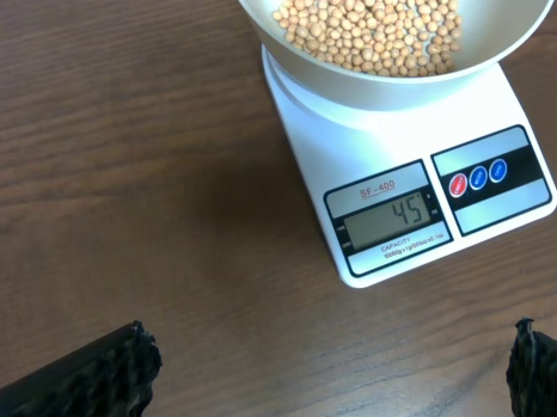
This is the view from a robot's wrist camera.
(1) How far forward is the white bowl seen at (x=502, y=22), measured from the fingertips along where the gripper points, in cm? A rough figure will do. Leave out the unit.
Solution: 17
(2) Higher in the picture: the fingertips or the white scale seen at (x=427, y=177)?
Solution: the white scale seen at (x=427, y=177)
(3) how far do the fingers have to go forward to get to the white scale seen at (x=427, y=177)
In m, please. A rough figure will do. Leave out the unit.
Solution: 0.16
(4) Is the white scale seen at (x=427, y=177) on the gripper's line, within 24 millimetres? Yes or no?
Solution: no
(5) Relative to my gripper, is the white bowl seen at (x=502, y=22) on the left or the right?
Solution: right
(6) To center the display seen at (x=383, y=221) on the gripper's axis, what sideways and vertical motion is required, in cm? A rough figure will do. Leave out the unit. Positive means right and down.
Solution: (3, 4)
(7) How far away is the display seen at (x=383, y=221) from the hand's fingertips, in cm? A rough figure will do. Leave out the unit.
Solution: 15
